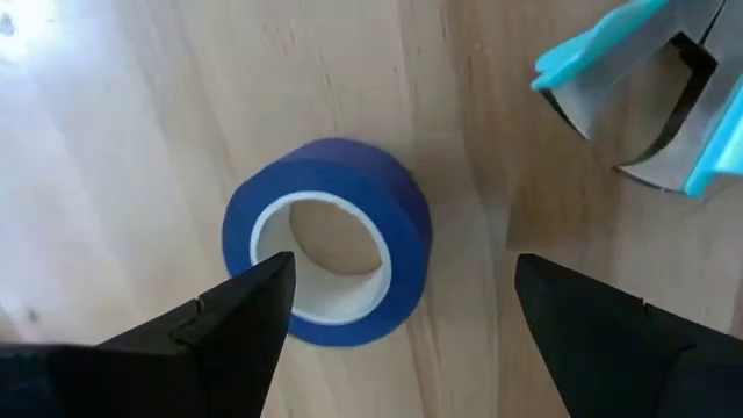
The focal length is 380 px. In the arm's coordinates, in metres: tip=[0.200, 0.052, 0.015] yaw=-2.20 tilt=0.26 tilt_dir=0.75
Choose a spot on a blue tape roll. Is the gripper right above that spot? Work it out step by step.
Blue tape roll: at (327, 242)
Where the gripper would land: (409, 278)
Gap right in the image ≈ -0.032 m
Gap up in the image ≈ 0.000 m
Image right, in the arm's axes = (cos(yaw), sin(yaw)) = (cos(-2.20), sin(-2.20)) = (-0.589, -0.808)
Image up, in the arm's axes = (-sin(yaw), cos(yaw)) = (0.808, -0.589)
Move = gap right × image right + gap up × image up = -0.032 × (-0.589, -0.808) + 0.000 × (0.808, -0.589) = (0.019, 0.026) m
Goal = tip + move = (0.200, 0.052) + (0.019, 0.026) = (0.219, 0.078) m
Length of the move = √(0.019² + 0.026²) = 0.032 m
Lined up (within 0.02 m)? 0.032 ≥ 0.02, so no
